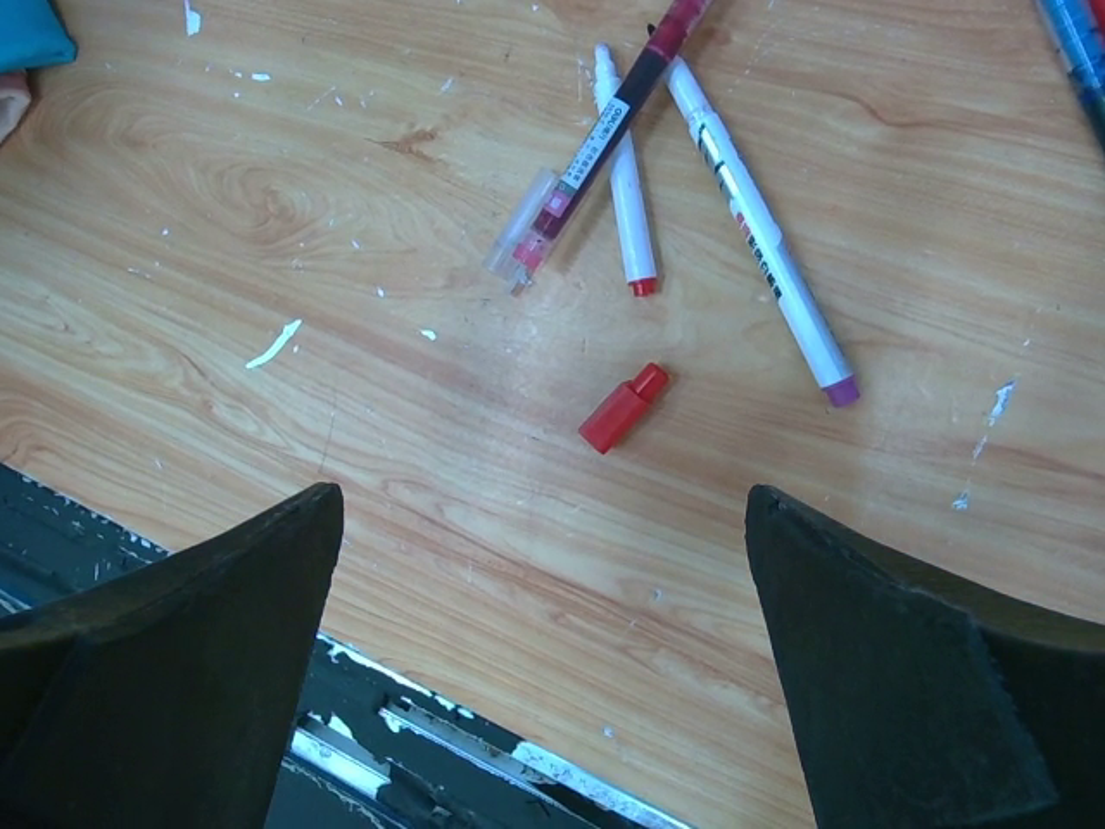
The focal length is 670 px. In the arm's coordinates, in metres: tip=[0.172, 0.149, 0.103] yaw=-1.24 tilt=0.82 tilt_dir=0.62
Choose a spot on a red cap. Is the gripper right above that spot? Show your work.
Red cap: at (631, 398)
Going straight down, the gripper lands at: (598, 447)
Error right in the picture ~ 0.011 m
Error up in the picture ~ 0.017 m
Picture right, in the arm's axes = (cos(yaw), sin(yaw)) = (cos(-1.24), sin(-1.24)) = (0.325, -0.946)
Picture up, in the arm's axes = (-sin(yaw), cos(yaw)) = (0.946, 0.325)
Move = error right * picture right + error up * picture up = 0.011 * (0.325, -0.946) + 0.017 * (0.946, 0.325) = (0.020, -0.005) m
New position = tip + move = (0.172, 0.149) + (0.020, -0.005) = (0.192, 0.144) m
Distance to move = sqrt(0.020**2 + (-0.005)**2) = 0.021 m
Lined up (within 0.02 m)? 0.021 >= 0.02, so no
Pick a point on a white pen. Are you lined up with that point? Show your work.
White pen: at (822, 354)
Going straight down, the gripper lands at: (598, 447)
Error right in the picture ~ 0.070 m
Error up in the picture ~ 0.032 m
Picture right, in the arm's axes = (cos(yaw), sin(yaw)) = (cos(-1.24), sin(-1.24)) = (0.325, -0.946)
Picture up, in the arm's axes = (-sin(yaw), cos(yaw)) = (0.946, 0.325)
Move = error right * picture right + error up * picture up = 0.070 * (0.325, -0.946) + 0.032 * (0.946, 0.325) = (0.053, -0.056) m
New position = tip + move = (0.172, 0.149) + (0.053, -0.056) = (0.225, 0.093) m
Distance to move = sqrt(0.053**2 + (-0.056)**2) = 0.077 m
Lined up (within 0.02 m)? 0.077 >= 0.02, so no
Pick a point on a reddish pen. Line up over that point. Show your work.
Reddish pen: at (524, 246)
Going straight down, the gripper lands at: (598, 447)
Error right in the picture ~ -0.023 m
Error up in the picture ~ 0.067 m
Picture right, in the arm's axes = (cos(yaw), sin(yaw)) = (cos(-1.24), sin(-1.24)) = (0.325, -0.946)
Picture up, in the arm's axes = (-sin(yaw), cos(yaw)) = (0.946, 0.325)
Move = error right * picture right + error up * picture up = -0.023 * (0.325, -0.946) + 0.067 * (0.946, 0.325) = (0.056, 0.044) m
New position = tip + move = (0.172, 0.149) + (0.056, 0.044) = (0.228, 0.193) m
Distance to move = sqrt(0.056**2 + 0.044**2) = 0.071 m
Lined up already (within 0.02 m)? 0.071 >= 0.02, so no
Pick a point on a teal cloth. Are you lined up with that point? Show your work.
Teal cloth: at (37, 42)
Going straight down, the gripper lands at: (598, 447)
Error right in the picture ~ -0.240 m
Error up in the picture ~ 0.162 m
Picture right, in the arm's axes = (cos(yaw), sin(yaw)) = (cos(-1.24), sin(-1.24)) = (0.325, -0.946)
Picture up, in the arm's axes = (-sin(yaw), cos(yaw)) = (0.946, 0.325)
Move = error right * picture right + error up * picture up = -0.240 * (0.325, -0.946) + 0.162 * (0.946, 0.325) = (0.075, 0.280) m
New position = tip + move = (0.172, 0.149) + (0.075, 0.280) = (0.247, 0.429) m
Distance to move = sqrt(0.075**2 + 0.280**2) = 0.290 m
Lined up (within 0.02 m)? 0.290 >= 0.02, so no
